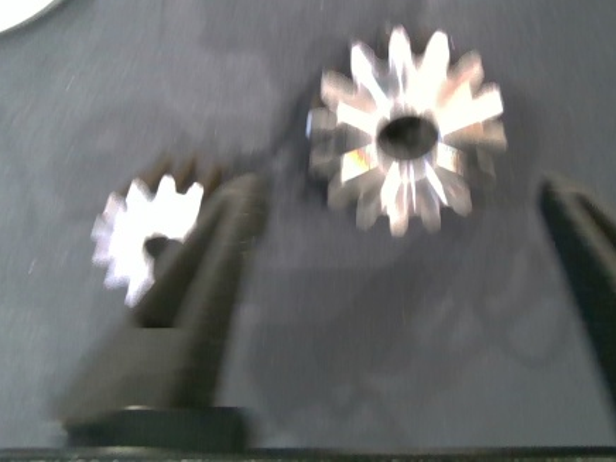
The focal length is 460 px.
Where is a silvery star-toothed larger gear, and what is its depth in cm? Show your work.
Pixel: (396, 129)
Endpoints: (357, 216), (448, 47)
Size in pixels = sqrt((448 - 357)^2 + (216 - 47)^2) = 192 px
Actual size ≈ 4.8 cm
Depth = focal length * actual size / size in pixels = 460 * 4.8 / 192 = 11.5 cm
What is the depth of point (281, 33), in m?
0.130
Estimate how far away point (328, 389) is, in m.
0.188
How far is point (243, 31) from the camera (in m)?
0.129
